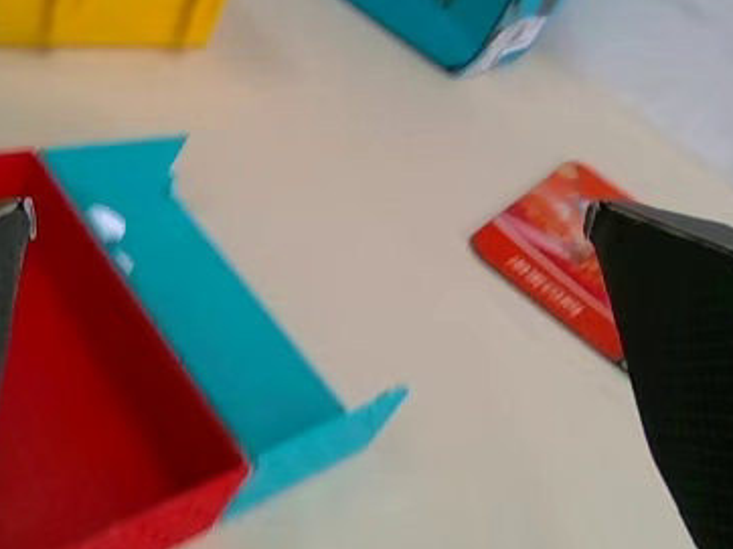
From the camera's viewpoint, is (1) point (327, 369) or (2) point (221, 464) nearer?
(2) point (221, 464)

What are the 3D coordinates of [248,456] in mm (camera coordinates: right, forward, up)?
(-36, 241, -54)

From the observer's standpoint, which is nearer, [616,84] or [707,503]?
[707,503]

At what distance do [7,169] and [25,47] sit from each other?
16.7 centimetres

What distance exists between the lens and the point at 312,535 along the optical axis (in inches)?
10.70

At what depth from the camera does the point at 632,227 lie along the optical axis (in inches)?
3.76

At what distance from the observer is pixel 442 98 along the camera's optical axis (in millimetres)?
652

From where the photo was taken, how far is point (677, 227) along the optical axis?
8.7cm

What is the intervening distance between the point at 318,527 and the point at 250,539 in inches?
1.04

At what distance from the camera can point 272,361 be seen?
0.323 m

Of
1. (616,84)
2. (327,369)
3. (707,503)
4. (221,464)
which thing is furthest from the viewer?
(616,84)

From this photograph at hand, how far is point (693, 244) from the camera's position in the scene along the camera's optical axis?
0.272ft

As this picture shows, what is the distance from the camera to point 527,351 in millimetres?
425

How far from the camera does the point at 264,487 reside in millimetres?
261

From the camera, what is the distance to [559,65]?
79.3cm

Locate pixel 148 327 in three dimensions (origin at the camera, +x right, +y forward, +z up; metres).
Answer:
(-0.074, 0.266, -0.018)

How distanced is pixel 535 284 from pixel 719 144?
0.376 metres

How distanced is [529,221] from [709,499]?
44.5cm

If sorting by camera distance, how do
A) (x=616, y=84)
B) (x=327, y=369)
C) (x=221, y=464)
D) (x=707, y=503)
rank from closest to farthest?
(x=707, y=503) < (x=221, y=464) < (x=327, y=369) < (x=616, y=84)

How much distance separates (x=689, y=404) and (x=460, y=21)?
1.923 feet

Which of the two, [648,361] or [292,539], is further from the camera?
[292,539]

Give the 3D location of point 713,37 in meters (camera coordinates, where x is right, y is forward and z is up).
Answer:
(0.303, 0.729, 0.210)

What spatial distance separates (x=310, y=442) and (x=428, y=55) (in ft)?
1.541
